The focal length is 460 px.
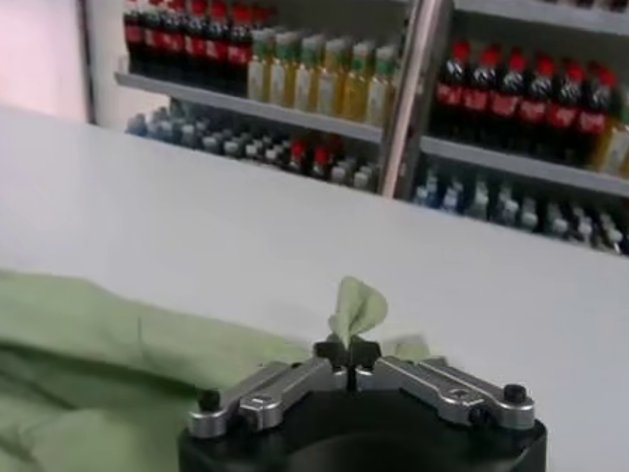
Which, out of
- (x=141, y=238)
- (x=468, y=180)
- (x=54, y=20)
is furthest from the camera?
(x=54, y=20)

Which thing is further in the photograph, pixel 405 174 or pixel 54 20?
pixel 54 20

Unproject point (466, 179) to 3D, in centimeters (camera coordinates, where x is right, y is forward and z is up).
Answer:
(47.9, 144.6, 17.8)

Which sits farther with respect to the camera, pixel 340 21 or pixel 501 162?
pixel 340 21

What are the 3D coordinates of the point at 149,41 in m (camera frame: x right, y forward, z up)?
(-0.494, 1.431, 0.583)

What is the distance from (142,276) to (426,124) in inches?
39.49

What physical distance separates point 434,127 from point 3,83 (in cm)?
232.4

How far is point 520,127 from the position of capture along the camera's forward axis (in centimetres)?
118.3

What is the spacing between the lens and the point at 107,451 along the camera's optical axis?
24.4cm

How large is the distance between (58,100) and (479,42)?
2.046 meters

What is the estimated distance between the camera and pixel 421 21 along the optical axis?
1.051m

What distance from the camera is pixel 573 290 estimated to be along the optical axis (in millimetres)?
459

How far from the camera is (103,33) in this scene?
219.1 centimetres

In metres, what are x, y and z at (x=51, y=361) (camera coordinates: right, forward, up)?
(-0.168, 0.299, -0.080)

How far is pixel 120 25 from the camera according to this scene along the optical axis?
7.046 ft

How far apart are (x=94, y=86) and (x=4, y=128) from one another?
6.094ft

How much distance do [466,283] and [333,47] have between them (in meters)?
1.003

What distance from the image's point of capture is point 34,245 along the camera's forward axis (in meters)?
0.412

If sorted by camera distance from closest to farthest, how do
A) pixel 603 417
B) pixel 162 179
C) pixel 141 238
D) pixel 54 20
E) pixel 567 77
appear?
1. pixel 603 417
2. pixel 141 238
3. pixel 162 179
4. pixel 567 77
5. pixel 54 20

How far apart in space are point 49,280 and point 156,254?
88mm

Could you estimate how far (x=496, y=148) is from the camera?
1.212 m

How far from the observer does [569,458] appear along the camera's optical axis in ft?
0.893

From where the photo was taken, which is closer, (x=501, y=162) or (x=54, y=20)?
(x=501, y=162)
